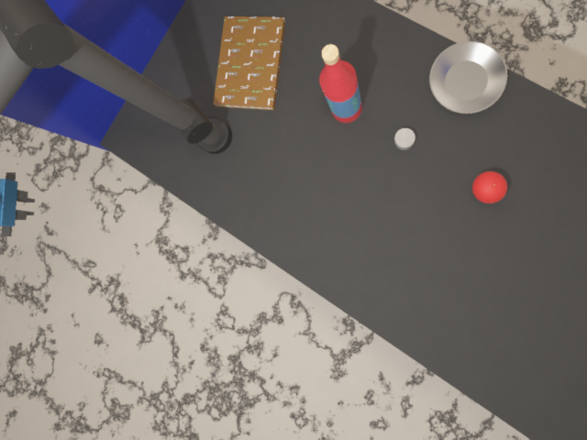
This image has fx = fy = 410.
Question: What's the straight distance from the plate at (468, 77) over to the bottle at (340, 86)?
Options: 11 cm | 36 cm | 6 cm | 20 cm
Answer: 36 cm

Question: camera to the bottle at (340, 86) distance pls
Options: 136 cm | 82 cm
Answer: 82 cm

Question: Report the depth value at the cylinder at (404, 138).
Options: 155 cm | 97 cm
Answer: 97 cm

